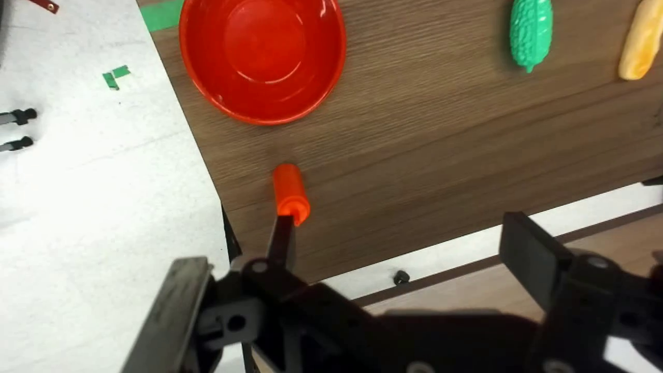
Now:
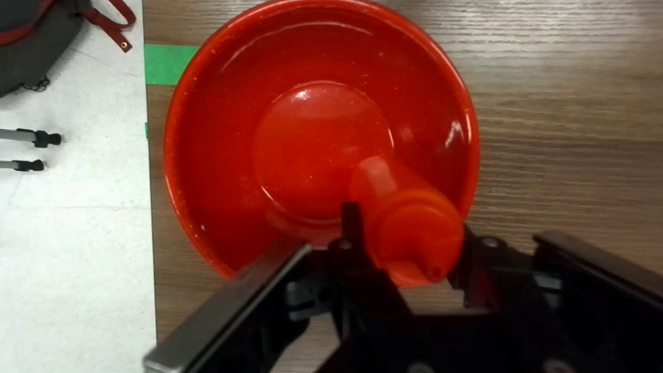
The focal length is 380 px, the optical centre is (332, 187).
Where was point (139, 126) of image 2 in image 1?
[98, 78]
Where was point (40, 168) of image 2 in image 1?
[30, 142]
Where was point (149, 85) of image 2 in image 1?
[152, 33]
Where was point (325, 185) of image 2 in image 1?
[272, 60]
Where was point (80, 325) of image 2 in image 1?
[123, 256]
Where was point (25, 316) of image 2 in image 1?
[76, 265]
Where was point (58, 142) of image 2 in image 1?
[34, 115]
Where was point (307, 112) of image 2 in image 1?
[247, 19]
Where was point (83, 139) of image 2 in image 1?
[54, 106]
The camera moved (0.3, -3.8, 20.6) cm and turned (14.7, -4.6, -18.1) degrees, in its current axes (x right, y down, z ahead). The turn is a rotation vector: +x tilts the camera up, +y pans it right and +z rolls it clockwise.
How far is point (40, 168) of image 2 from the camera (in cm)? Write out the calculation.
In image 1: (30, 142)
Lens distortion: small
With the camera's turn undone = (30, 142) rotated by (-14.7, 4.6, 18.1) degrees = (95, 158)
Disparity in x = 95 - 40 = 55 px
Pixels from centre = 95 - 332 = -237 px
Depth = (focal length × move right - pixels from centre × move ahead) / disparity = (380 × 0.3 - (-237) × 20.6) / 55 = (114 - (-4882.2)) / 55 = 4996.2 / 55 = 90.8 cm
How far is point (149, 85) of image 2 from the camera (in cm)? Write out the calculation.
In image 1: (152, 33)
Lens distortion: small
With the camera's turn undone = (152, 33) rotated by (-14.7, 4.6, 18.1) degrees = (236, 102)
Disparity in x = 236 - 149 = 87 px
Pixels from centre = 236 - 332 = -96 px
Depth = (focal length × move right - pixels from centre × move ahead) / disparity = (380 × 0.3 - (-96) × 20.6) / 87 = (114 - (-1977.6)) / 87 = 2091.6 / 87 = 24.0 cm
